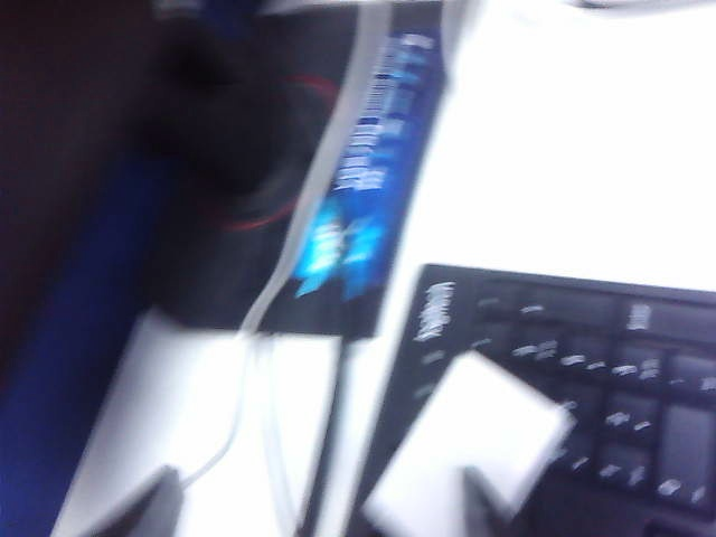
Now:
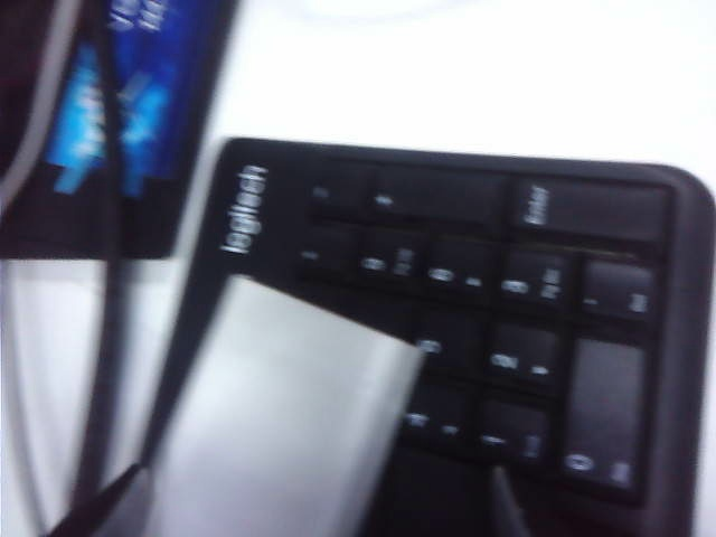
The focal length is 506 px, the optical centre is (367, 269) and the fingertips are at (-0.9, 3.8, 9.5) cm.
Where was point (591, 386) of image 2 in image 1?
[677, 437]
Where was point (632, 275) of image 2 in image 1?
[705, 365]
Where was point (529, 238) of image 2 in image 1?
[635, 338]
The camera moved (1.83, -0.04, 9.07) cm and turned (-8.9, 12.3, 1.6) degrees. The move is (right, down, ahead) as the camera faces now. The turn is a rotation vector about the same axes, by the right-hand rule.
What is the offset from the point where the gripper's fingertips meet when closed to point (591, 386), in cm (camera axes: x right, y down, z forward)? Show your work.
In image 1: (677, 437)
Lens distortion: small
Without the rotation = (677, 437) rotated by (8.9, -12.3, -1.6) degrees = (538, 335)
Shift in x = 538 − 591 = -53 px
Pixels from centre = 538 − 367 = 171 px
Depth = (focal length × move right − pixels from centre × move ahead) ÷ shift = (506 × 1.83 − 171 × 9.07) ÷ (-53) = (925.98 − 1550.97) ÷ (-53) = -624.99 ÷ (-53) = 11.8 cm
Right of the camera = (x − centre x) × depth ÷ focal length = (591 − 367) × 11.8 ÷ 506 = 5.2 cm
Down from the camera = (y − centre y) × depth ÷ focal length = (386 − 269) × 11.8 ÷ 506 = 2.7 cm
Offset = (right, down, depth) − fingertips = (5.2, 2.7, 11.8) − (-0.9, 3.8, 9.5) = (6.1, -1.1, 2.3) cm
Would closing now pinch that exact spot? no
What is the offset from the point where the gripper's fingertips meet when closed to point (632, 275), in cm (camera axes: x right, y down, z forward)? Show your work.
In image 1: (705, 365)
Lens distortion: small
Without the rotation = (705, 365) rotated by (8.9, -12.3, -1.6) degrees = (563, 272)
Shift in x = 563 − 632 = -69 px
Pixels from centre = 563 − 367 = 196 px
Depth = (focal length × move right − pixels from centre × move ahead) ÷ shift = (506 × 1.83 − 196 × 9.07) ÷ (-69) = (925.98 − 1777.72) ÷ (-69) = -851.74 ÷ (-69) = 12.3 cm
Right of the camera = (x − centre x) × depth ÷ focal length = (632 − 367) × 12.3 ÷ 506 = 6.4 cm
Down from the camera = (y − centre y) × depth ÷ focal length = (275 − 269) × 12.3 ÷ 506 = 0.1 cm
Offset = (right, down, depth) − fingertips = (6.4, 0.1, 12.3) − (-0.9, 3.8, 9.5) = (7.3, -3.7, 2.8) cm
Would closing now pinch that exact spot? no
